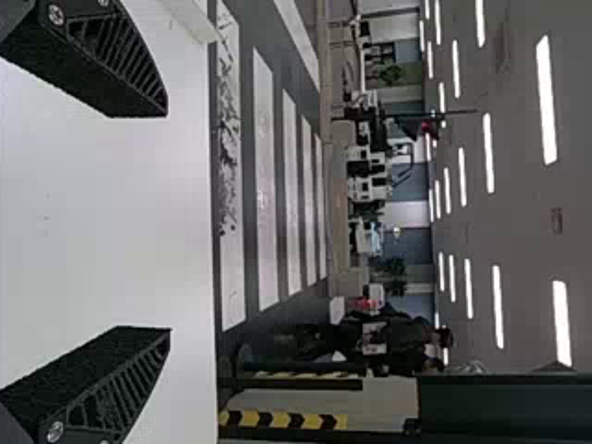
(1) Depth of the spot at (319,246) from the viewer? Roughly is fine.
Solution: 605 cm.
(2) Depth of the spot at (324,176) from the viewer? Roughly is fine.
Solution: 680 cm.
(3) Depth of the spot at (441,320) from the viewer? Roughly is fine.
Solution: 1113 cm.
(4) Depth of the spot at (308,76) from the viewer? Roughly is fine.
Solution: 573 cm.
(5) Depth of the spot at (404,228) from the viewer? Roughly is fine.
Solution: 1178 cm.
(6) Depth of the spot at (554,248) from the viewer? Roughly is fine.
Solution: 392 cm.
